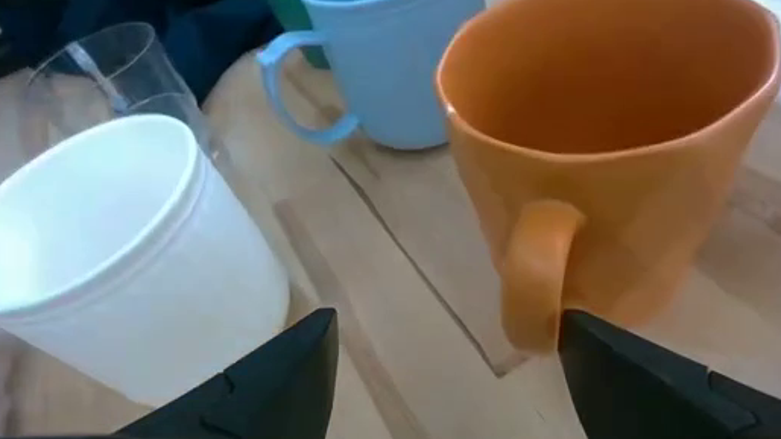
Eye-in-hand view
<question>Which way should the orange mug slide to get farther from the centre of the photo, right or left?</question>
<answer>right</answer>
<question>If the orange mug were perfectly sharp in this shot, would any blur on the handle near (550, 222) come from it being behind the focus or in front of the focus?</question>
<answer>in front of the focus</answer>
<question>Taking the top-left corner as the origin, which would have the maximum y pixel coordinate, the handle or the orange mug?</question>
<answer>the handle</answer>
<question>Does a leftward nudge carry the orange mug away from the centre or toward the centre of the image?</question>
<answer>toward the centre</answer>
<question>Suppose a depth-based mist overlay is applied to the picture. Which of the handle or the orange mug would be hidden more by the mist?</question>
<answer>the orange mug</answer>
